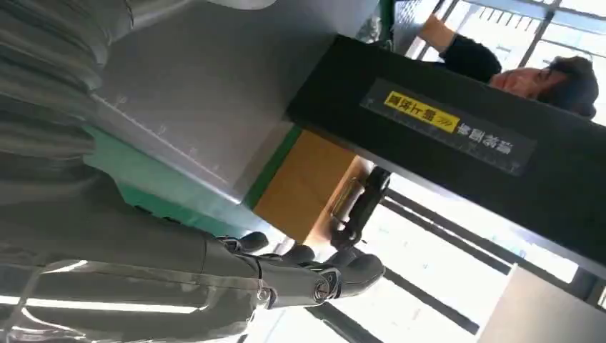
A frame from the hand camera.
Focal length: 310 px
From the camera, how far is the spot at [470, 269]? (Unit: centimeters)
roughly 275.6cm

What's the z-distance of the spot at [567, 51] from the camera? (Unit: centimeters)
roughly 320.9cm

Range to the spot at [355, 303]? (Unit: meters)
roughly 2.934m

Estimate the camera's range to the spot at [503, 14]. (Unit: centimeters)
roughly 357.2cm

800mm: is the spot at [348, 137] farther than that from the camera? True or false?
false

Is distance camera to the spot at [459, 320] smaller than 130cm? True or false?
false

